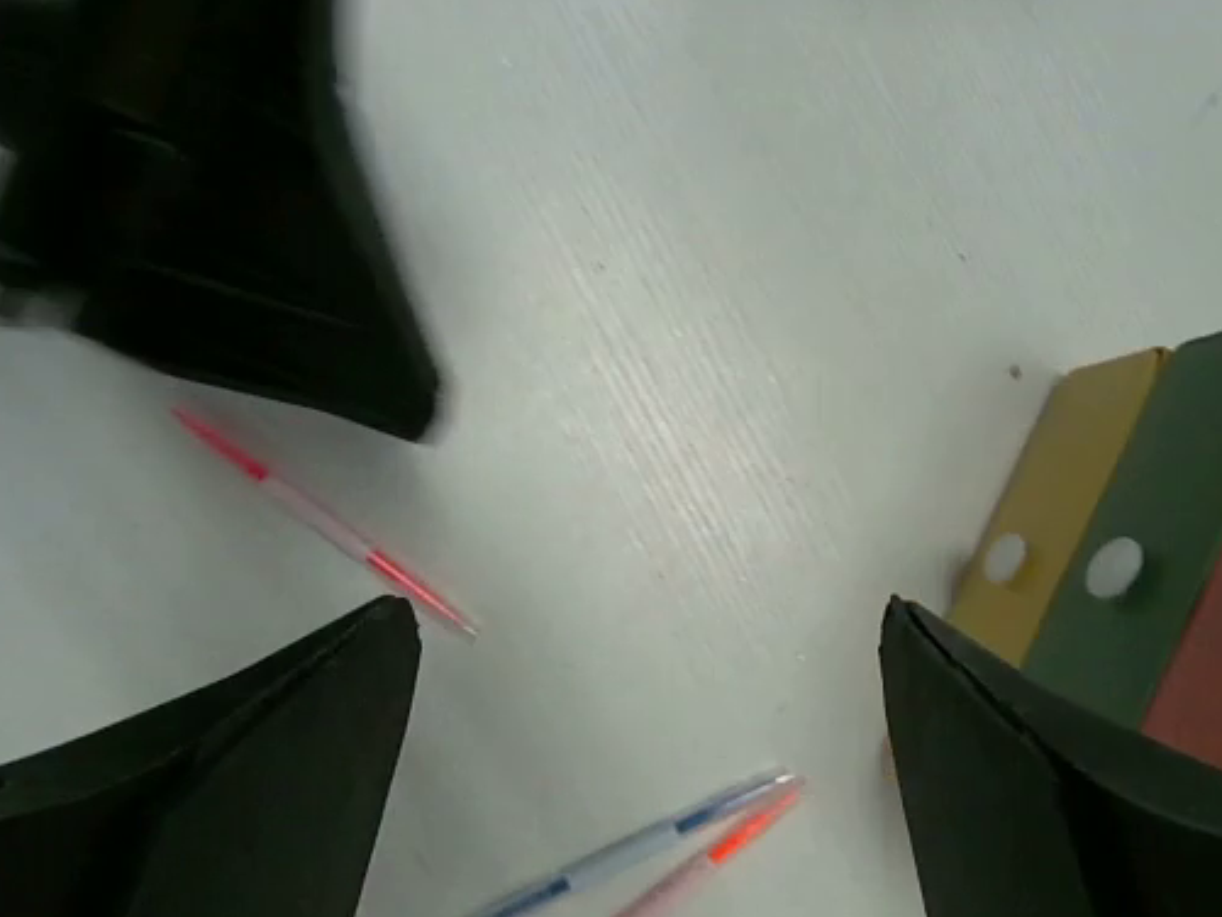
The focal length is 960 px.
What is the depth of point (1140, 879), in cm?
6.7
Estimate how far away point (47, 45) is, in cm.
17.0
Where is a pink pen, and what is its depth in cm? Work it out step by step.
Position in the image: (306, 508)
Edges: (173, 409), (473, 635)
Apparent size = sqrt((473 - 173)**2 + (635 - 409)**2) = 376 px
Physical size ~ 14.5 cm
Depth = focal length * physical size / apparent size = 960 * 14.5 / 376 = 37.0 cm
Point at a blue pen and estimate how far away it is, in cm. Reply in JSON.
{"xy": [598, 867], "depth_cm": 39.5}
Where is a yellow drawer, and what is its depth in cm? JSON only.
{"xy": [1091, 410], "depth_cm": 38.3}
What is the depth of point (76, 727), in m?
0.362
